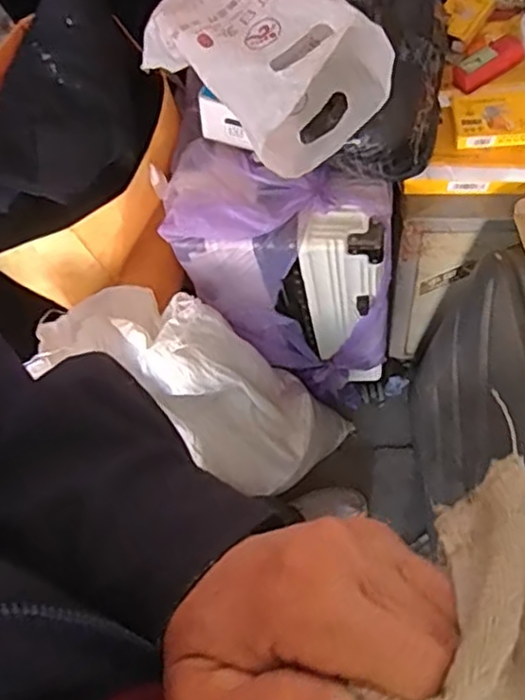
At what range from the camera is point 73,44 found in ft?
2.449

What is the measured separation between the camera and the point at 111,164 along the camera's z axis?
0.740 m

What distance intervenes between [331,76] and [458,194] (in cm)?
22.8

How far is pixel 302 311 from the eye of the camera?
3.075 feet

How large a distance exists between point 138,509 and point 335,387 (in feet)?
3.185

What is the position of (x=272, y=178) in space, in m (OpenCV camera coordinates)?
(0.014, -0.205, 0.784)

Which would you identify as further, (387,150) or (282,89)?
(387,150)

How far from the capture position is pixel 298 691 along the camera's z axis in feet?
0.665

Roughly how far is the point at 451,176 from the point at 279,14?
26.7 centimetres

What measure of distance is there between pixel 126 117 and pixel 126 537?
577 mm

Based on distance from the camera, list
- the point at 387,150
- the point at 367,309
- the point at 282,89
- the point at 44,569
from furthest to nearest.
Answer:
the point at 367,309, the point at 387,150, the point at 282,89, the point at 44,569

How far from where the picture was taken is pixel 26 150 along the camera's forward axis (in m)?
0.696

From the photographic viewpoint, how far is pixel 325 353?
1.095m

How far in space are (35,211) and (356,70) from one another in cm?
37.2

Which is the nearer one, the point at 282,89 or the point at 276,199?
the point at 282,89

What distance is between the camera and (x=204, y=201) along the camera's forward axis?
0.768 metres

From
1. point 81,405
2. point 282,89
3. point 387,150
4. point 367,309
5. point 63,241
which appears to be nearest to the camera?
point 81,405

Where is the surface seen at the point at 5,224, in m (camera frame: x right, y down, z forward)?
(-0.270, -0.138, 0.746)

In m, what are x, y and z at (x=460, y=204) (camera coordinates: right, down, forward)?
(0.243, -0.180, 0.787)

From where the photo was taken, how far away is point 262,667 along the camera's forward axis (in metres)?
0.214

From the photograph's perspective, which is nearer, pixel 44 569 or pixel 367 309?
pixel 44 569

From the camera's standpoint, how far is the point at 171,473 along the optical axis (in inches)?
12.04

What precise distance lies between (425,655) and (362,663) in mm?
19
